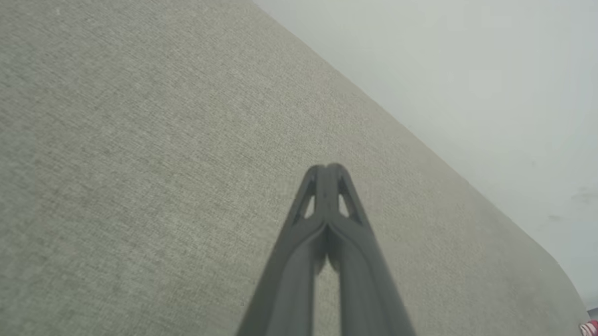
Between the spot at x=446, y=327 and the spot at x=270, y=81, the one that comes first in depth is the spot at x=446, y=327.
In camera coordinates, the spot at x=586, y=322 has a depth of 47.2 cm.
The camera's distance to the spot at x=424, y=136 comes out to 69.6 cm.
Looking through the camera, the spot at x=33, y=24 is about 20.4 cm away.
